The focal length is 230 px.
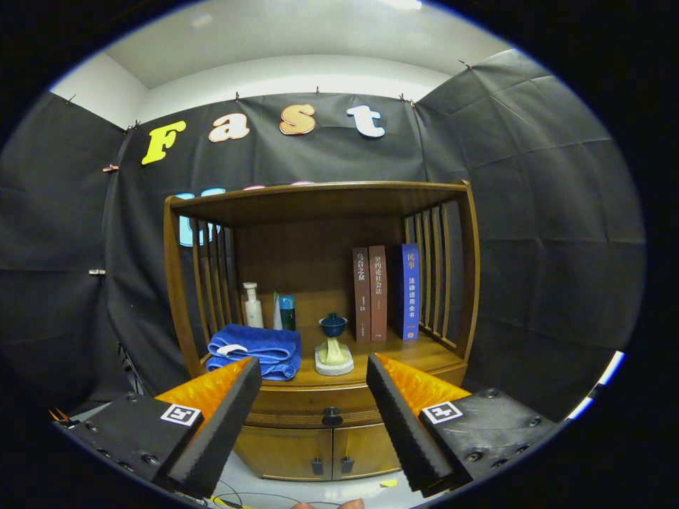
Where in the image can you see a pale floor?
(280,487)

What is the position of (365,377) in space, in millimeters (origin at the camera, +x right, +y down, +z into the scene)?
(54, 256, 369)

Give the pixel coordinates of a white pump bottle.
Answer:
(252, 305)

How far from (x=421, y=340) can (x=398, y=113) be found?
1.380 metres

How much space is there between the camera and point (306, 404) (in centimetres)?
33.7

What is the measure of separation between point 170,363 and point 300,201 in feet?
3.916

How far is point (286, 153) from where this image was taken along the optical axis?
1004 mm

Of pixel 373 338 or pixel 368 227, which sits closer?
pixel 373 338

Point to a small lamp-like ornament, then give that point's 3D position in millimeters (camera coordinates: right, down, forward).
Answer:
[334, 346], at (-7, 201, 409)

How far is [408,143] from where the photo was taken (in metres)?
1.111

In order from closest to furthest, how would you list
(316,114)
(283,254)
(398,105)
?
(283,254)
(316,114)
(398,105)

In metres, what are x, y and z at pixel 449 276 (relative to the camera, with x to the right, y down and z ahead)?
(0.238, 0.050, 0.459)

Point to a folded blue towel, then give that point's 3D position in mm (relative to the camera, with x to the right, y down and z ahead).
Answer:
(256,350), at (-151, 204, 376)

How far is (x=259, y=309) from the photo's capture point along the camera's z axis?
54.8 cm

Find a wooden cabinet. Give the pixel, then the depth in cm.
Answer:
[322,297], 67.6 cm

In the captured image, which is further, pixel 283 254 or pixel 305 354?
pixel 283 254

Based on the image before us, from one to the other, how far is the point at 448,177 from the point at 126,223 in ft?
5.623

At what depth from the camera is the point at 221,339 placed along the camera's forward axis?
370 mm

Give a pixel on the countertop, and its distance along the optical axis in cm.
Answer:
(421, 357), 42.1 cm

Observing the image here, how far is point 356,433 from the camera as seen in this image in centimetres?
33.1

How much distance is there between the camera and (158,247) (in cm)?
86.8

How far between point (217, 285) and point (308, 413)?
15.64 inches

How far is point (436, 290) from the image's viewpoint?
0.505 m
